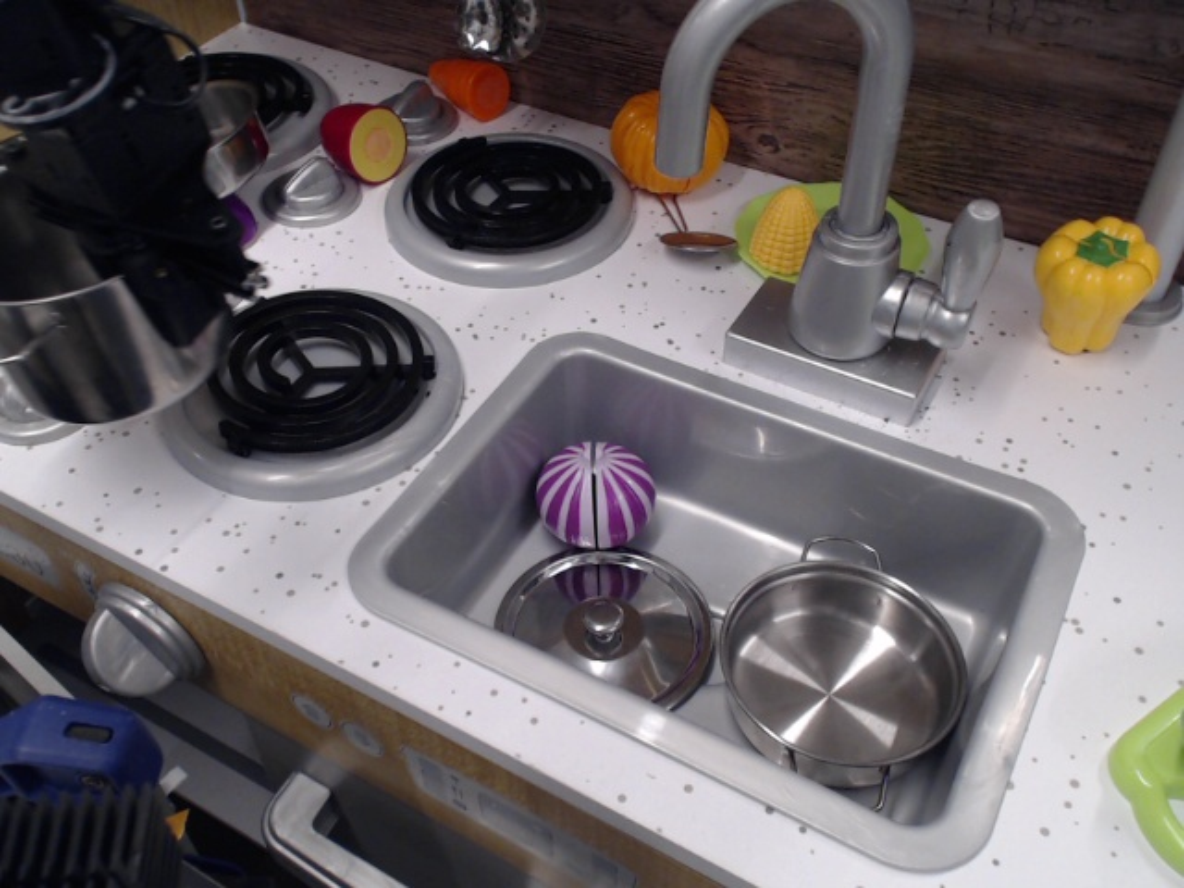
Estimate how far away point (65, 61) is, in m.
0.317
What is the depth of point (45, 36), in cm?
30.9
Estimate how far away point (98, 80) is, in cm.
32.6
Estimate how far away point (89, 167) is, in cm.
34.0
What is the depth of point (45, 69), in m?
0.317
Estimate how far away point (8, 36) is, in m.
0.307
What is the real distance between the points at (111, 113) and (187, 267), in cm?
5.6
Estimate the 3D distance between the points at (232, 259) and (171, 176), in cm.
3.7
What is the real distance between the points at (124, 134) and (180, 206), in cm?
2.7
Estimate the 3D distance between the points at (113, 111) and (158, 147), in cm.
2.2
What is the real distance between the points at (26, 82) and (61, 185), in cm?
4.6
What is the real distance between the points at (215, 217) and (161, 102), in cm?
3.9
